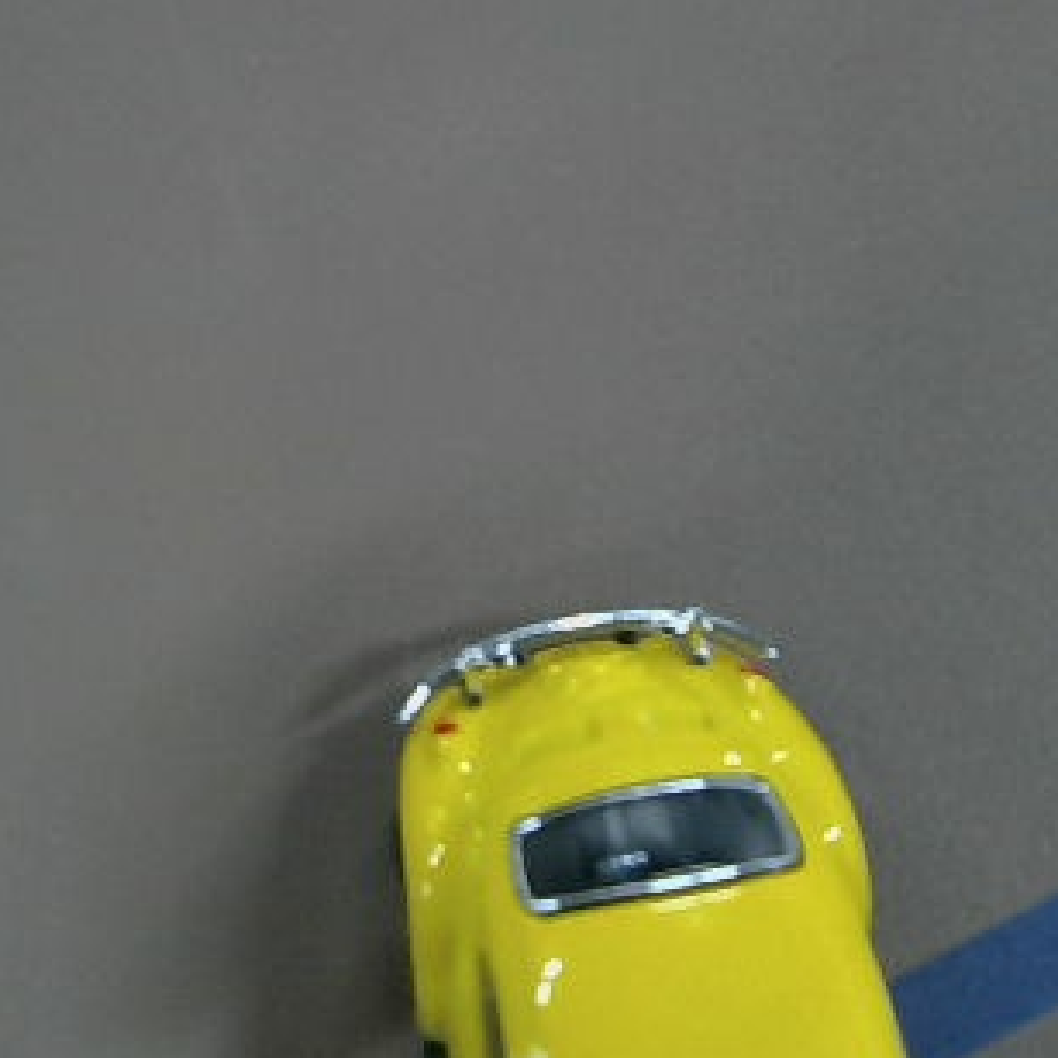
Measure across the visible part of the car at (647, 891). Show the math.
Actual span ≈ 4.4 cm
Opposite edges: (408, 916), (867, 869)
Span in the image = sqrt((867 - 408)^2 + (916 - 869)^2) = 461 px
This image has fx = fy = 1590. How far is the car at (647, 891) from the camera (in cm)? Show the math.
Distance = focal length * actual span / span in the image = 1590 * 4.4 / 461 = 15.2 cm
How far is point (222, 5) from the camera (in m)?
0.21
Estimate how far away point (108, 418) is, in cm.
19.2
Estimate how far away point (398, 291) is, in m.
0.20
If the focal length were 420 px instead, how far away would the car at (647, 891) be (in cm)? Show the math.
Distance = focal length * actual span / span in the image = 420 * 4.4 / 461 = 4.0 cm
